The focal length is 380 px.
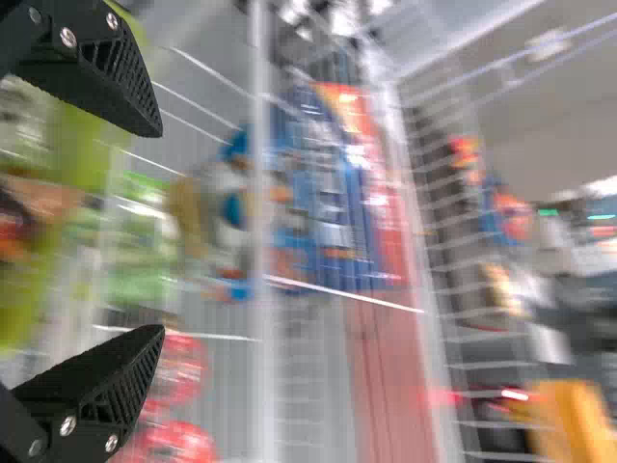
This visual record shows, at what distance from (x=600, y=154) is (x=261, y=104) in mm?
1927

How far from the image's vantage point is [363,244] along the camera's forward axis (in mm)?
446

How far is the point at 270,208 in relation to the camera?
457mm

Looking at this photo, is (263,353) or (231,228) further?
(231,228)

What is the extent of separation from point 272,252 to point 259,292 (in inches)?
7.99

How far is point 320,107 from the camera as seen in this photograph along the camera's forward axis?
477 mm

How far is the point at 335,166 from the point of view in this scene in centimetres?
45.9

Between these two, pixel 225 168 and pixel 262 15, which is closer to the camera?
pixel 262 15

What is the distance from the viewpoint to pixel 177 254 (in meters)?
0.499

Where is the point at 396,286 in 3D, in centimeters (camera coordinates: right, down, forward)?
(9.9, 6.9, 45.1)

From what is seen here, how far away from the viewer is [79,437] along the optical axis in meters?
0.099

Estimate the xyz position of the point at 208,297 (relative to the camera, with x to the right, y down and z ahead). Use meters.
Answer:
(-0.146, 0.096, 0.533)

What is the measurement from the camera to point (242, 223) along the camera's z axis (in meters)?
0.465

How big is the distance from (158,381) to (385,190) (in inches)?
15.83

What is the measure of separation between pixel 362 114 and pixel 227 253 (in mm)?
251

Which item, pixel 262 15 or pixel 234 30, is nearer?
pixel 262 15

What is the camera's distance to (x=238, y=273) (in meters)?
0.459
